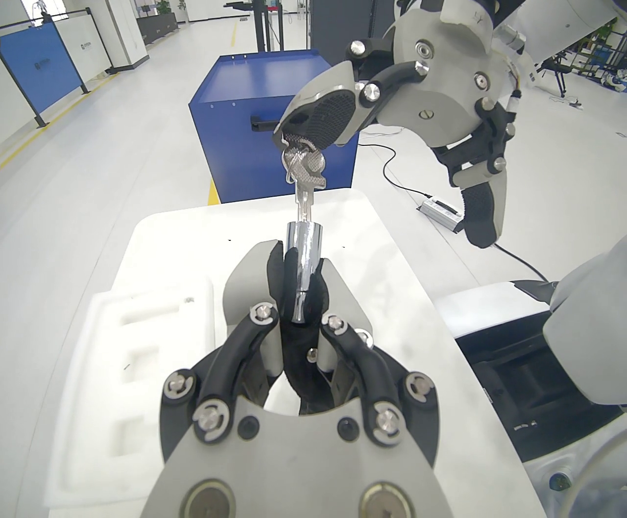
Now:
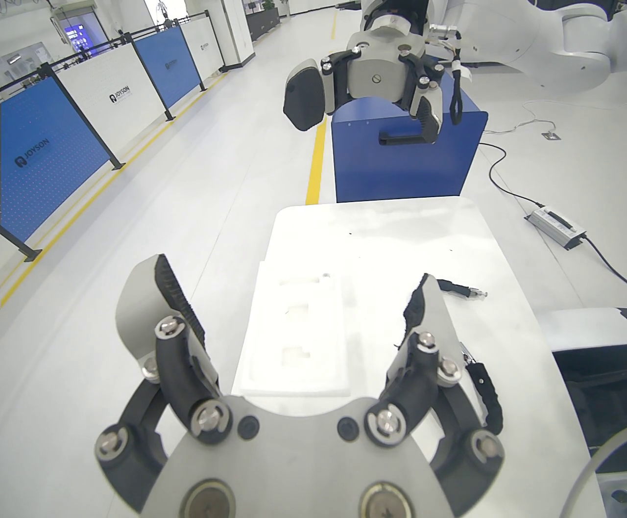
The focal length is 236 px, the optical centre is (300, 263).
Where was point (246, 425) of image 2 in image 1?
on the gripper
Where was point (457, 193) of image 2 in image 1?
[348, 185]
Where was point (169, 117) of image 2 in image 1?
[41, 124]
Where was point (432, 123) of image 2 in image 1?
moved
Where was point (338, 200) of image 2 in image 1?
[221, 201]
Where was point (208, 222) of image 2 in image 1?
[85, 244]
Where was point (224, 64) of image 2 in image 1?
[112, 65]
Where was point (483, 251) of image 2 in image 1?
[376, 242]
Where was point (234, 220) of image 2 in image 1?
[119, 237]
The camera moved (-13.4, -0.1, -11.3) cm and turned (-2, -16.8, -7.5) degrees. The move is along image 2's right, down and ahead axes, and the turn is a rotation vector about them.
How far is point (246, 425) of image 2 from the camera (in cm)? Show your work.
Match in image 1: it moves with the camera, so can't triangulate
Depth by eye ≈ 5.8 cm
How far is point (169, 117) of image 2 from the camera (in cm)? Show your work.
Match in image 1: (41, 124)
Lens distortion: too large to triangulate
Depth by eye ≈ 369.1 cm
